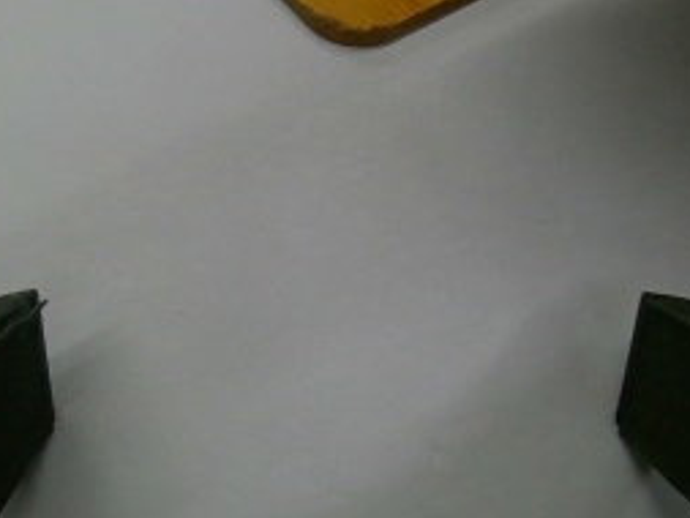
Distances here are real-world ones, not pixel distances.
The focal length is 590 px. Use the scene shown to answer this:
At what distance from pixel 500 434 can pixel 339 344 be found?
0.029 m

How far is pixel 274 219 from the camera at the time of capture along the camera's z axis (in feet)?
0.363

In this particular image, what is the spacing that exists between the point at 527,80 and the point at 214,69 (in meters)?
0.067

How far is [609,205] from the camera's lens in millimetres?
119

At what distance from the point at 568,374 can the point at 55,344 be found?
8.6 centimetres

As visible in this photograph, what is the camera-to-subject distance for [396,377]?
0.324 ft

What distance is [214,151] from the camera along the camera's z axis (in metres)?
0.117

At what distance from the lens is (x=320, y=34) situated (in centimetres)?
13.4

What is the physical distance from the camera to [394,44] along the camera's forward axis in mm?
135

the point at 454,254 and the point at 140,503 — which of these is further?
the point at 454,254

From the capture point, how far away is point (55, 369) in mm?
94

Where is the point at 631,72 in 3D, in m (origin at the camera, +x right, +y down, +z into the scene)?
(0.061, -0.040, 0.137)

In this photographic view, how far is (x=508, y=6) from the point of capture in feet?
0.471

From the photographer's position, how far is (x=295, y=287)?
10.5 cm

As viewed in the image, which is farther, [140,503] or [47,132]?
[47,132]

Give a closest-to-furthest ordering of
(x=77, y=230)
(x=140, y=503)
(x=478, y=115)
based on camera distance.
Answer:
(x=140, y=503) < (x=77, y=230) < (x=478, y=115)

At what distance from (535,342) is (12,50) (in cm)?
12.4

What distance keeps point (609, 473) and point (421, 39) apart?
0.312 feet

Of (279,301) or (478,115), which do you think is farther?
(478,115)

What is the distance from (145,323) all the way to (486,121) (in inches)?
3.12

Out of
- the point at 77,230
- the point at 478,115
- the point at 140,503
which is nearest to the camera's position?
the point at 140,503

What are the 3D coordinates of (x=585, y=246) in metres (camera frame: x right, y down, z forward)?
(0.044, -0.002, 0.114)

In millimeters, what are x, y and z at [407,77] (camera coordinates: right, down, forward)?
(13, -39, 130)
